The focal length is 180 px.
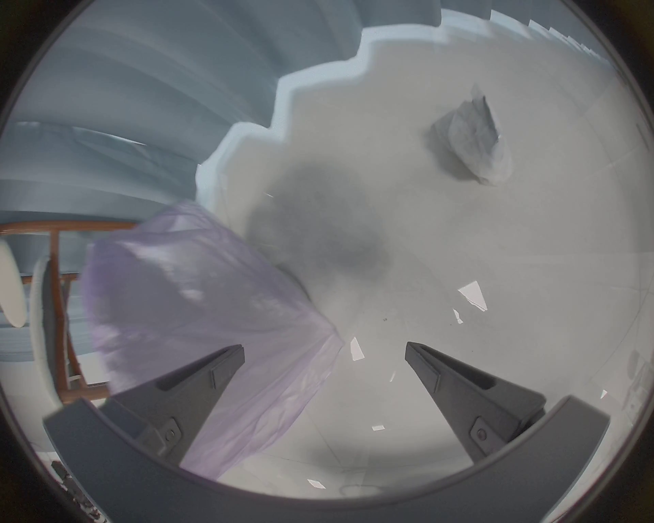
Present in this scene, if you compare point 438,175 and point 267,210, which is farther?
point 267,210

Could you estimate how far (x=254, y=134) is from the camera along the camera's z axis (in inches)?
11.68

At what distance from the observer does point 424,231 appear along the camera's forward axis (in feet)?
0.656

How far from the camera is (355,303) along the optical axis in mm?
237

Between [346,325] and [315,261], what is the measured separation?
0.102 meters

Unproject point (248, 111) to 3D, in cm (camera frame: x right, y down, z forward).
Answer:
(-12.3, -23.9, 21.2)

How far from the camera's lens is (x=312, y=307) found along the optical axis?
0.855 feet

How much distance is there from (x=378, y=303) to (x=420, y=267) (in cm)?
7.2

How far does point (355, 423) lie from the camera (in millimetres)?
234

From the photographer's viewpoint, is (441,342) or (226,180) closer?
(441,342)

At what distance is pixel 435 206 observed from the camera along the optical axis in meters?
0.193

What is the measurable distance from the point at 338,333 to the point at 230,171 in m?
0.381

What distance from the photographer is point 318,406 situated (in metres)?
0.262

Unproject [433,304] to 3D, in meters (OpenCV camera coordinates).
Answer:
(0.135, 0.052, 0.196)

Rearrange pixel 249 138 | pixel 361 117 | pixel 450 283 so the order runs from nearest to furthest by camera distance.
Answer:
pixel 450 283, pixel 361 117, pixel 249 138

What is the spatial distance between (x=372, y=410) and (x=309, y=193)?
35.5 cm

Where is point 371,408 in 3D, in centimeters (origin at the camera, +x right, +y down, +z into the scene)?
(7.2, 23.0, 22.3)

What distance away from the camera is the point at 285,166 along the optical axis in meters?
0.275

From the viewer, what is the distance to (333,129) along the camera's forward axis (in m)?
0.242

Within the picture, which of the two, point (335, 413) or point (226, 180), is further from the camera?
point (226, 180)

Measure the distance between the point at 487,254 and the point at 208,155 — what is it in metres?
0.559

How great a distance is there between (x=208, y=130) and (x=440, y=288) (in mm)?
512

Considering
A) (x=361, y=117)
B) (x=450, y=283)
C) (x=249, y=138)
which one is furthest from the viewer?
(x=249, y=138)
